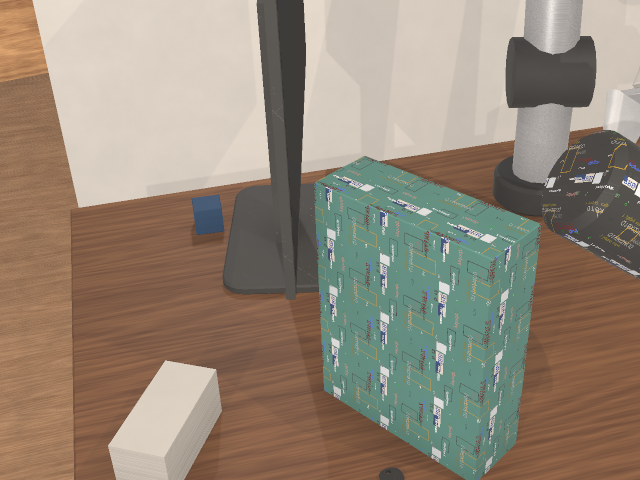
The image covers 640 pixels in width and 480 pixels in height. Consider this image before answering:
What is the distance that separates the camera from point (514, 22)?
133.2 centimetres

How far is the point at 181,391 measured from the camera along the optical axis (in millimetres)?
700

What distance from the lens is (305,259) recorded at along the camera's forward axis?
0.924 meters

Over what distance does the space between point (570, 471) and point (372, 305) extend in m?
0.205

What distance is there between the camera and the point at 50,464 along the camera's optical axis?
1.596 meters

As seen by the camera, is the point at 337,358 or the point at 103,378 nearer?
the point at 337,358

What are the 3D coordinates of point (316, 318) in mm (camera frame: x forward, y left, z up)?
(852, 3, -78)

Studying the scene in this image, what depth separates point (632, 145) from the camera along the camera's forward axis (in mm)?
588

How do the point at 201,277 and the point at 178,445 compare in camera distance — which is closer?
the point at 178,445

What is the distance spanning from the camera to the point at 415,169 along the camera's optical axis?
3.634ft

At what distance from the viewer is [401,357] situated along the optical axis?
2.176 ft

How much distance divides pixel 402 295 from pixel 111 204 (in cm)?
54.4

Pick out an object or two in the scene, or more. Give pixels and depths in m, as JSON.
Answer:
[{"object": "block", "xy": [167, 424], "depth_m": 0.669}, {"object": "monitor", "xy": [254, 203], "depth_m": 1.030}]

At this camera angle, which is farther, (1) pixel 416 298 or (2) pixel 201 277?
(2) pixel 201 277

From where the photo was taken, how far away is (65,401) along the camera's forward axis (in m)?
1.739

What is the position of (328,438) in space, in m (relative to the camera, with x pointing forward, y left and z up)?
(0.715, -0.007, -0.166)

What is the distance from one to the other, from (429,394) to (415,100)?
784 mm

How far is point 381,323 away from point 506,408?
116 millimetres
